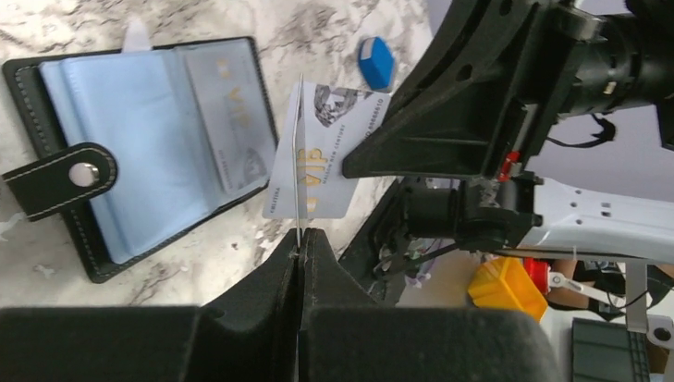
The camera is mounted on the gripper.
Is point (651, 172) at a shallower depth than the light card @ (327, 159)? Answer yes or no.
No
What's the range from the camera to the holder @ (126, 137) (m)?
0.189 meters
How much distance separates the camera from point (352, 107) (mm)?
209 millimeters
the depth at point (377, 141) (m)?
0.216 meters
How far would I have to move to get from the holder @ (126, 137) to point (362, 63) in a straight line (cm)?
28.4 centimeters
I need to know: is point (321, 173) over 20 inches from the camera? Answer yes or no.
No
